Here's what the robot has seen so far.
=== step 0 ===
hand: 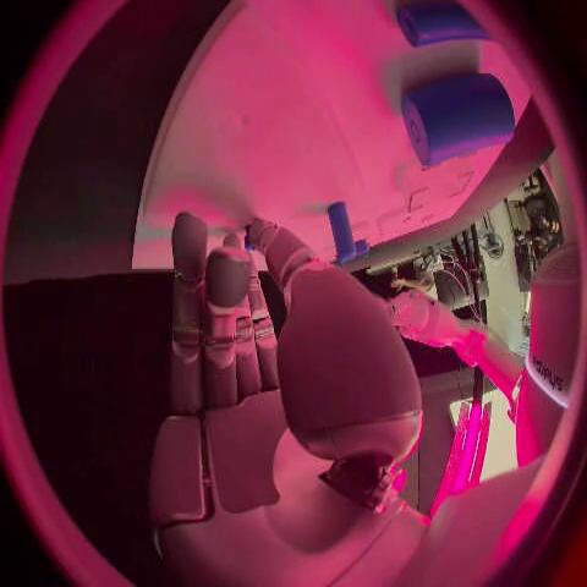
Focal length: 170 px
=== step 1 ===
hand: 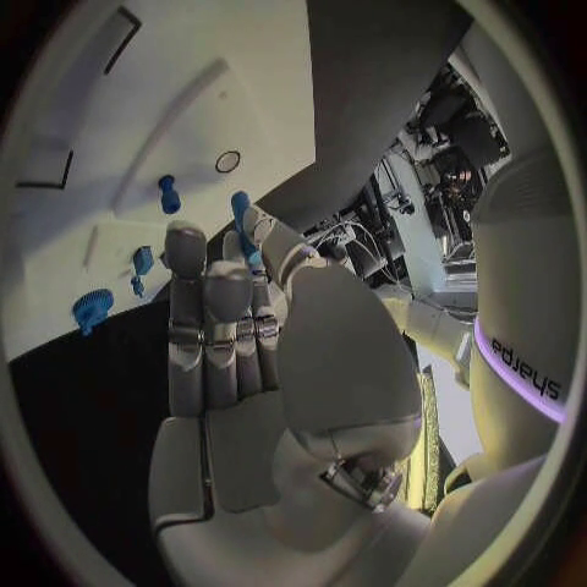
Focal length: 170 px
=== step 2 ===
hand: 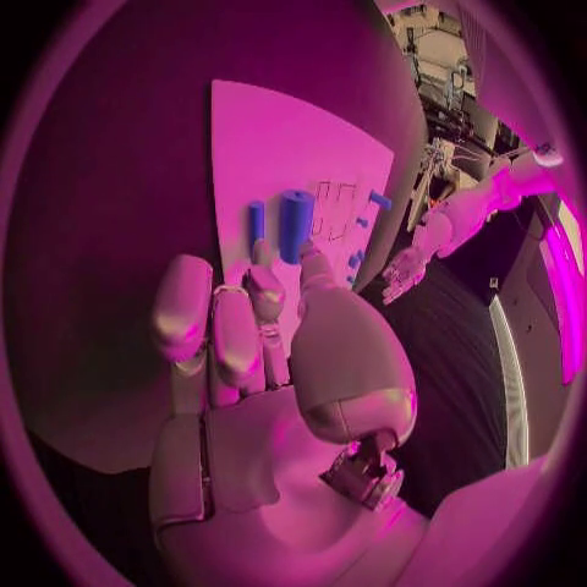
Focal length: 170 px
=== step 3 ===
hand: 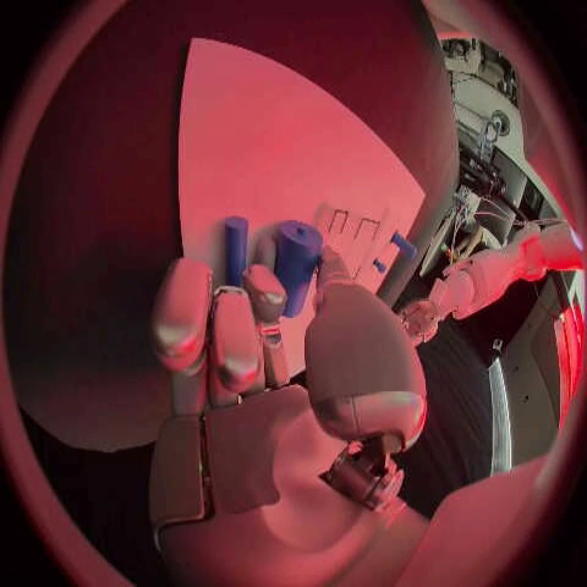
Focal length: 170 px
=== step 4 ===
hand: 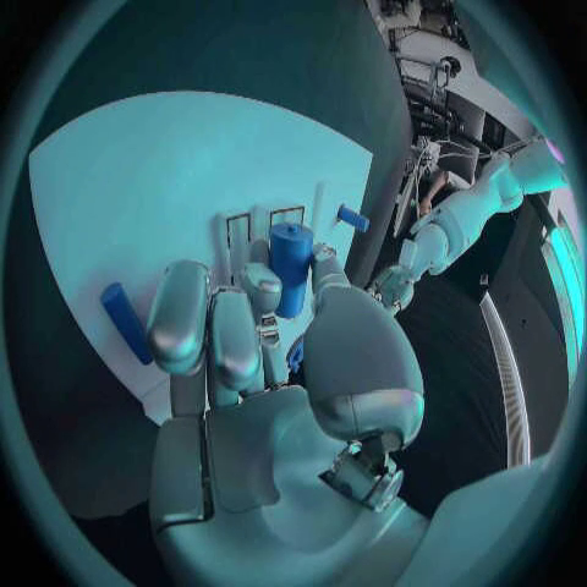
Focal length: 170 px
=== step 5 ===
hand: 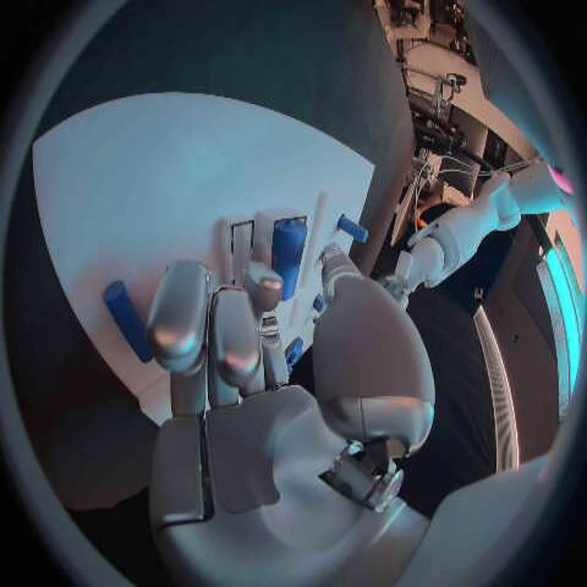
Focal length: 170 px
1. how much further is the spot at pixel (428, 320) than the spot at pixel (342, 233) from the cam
Something like 1027 mm.
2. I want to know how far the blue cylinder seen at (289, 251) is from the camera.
It's 136 mm away.
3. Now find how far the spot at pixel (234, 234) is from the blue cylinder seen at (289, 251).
Straight line: 47 mm.
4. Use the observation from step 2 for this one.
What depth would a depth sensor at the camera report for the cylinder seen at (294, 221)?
It's 151 mm away.
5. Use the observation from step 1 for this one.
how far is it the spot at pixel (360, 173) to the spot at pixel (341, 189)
My estimate is 66 mm.
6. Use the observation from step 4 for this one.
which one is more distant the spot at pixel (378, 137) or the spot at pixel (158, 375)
The spot at pixel (378, 137) is further away.
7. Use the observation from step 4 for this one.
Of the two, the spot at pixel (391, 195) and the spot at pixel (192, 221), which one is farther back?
It's the spot at pixel (391, 195).
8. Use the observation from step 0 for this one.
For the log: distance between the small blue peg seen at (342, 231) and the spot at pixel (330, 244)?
~145 mm
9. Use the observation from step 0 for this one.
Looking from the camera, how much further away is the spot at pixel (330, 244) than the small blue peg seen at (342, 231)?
Close to 140 mm.
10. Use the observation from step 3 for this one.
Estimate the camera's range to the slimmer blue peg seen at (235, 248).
Estimated at 94 mm.
